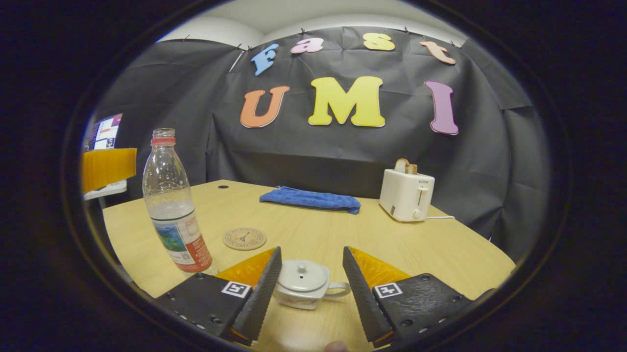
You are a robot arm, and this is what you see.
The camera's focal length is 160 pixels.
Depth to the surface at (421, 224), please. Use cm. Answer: 37.6 cm.
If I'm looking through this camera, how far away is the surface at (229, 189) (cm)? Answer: 64.8 cm.
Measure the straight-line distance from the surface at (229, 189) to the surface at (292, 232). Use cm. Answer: 47.7 cm.
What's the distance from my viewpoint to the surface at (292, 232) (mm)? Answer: 338 mm.
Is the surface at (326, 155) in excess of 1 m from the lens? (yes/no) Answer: No.
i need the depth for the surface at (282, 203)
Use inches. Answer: 20.8 in.
